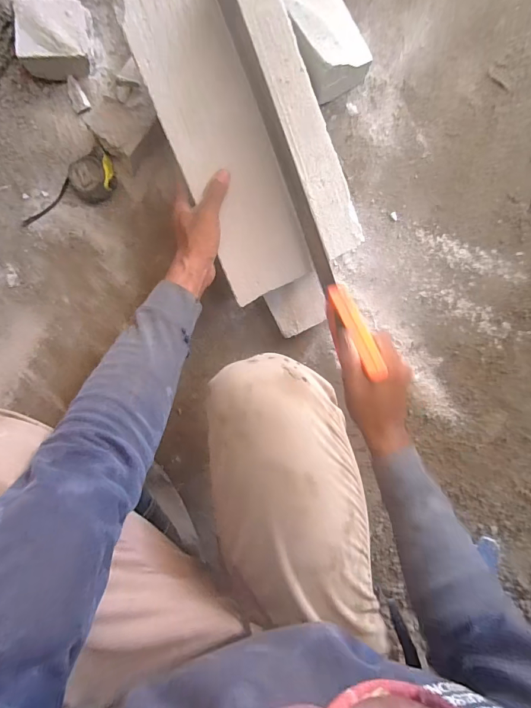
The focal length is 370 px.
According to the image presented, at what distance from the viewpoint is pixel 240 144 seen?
477mm

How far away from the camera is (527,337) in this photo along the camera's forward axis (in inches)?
26.96

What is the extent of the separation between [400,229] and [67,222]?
617mm

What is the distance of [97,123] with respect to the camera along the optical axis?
0.620 m

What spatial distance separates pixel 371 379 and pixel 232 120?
1.214ft

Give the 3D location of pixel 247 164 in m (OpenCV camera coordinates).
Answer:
(-0.024, -0.249, 0.482)

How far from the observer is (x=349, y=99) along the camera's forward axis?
2.130 feet

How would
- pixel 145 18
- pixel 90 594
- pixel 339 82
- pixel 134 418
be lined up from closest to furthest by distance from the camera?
pixel 90 594
pixel 134 418
pixel 145 18
pixel 339 82

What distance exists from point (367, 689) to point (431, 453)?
615 millimetres

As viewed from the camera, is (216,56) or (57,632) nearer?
(57,632)

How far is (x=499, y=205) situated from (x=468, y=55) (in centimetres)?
26.3

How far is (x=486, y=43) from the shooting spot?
0.639m

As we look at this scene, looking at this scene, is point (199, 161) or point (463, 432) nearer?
point (199, 161)

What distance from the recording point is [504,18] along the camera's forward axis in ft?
2.090

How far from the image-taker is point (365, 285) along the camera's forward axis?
68.5cm

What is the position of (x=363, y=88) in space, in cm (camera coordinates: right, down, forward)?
(17.3, -47.0, 64.8)

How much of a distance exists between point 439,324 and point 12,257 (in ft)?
2.653

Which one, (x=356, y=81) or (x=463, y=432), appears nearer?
(x=356, y=81)

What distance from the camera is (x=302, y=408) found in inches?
14.17

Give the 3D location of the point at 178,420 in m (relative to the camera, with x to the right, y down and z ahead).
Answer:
(-0.165, 0.125, 0.712)

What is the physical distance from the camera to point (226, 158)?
480 millimetres

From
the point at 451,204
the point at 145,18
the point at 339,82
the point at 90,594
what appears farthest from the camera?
the point at 451,204

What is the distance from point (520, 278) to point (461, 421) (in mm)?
282
